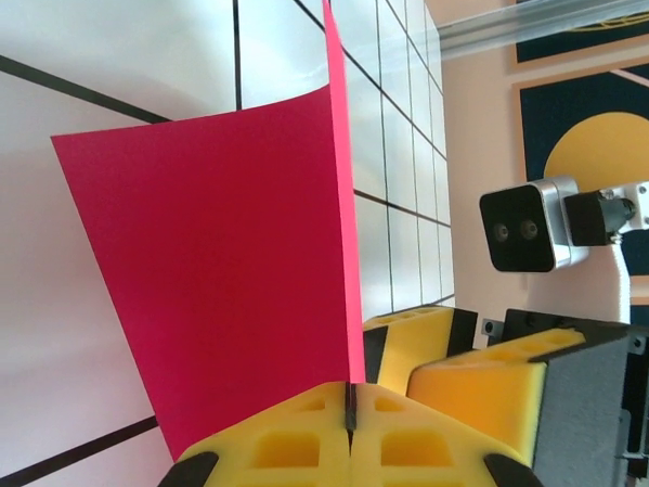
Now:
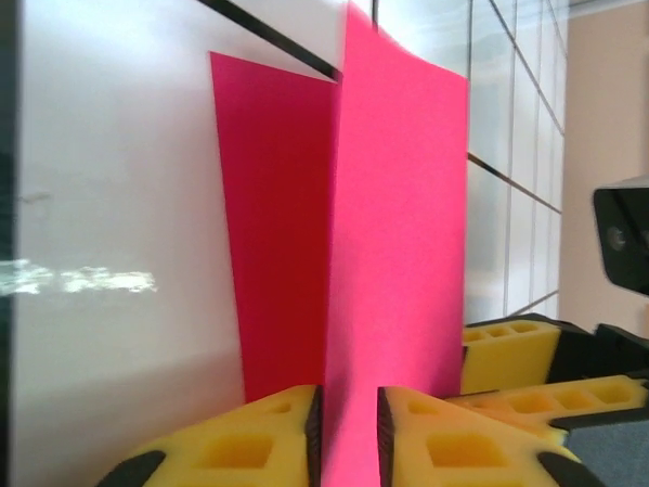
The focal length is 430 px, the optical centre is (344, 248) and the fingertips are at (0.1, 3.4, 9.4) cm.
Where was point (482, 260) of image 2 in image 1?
[374, 276]
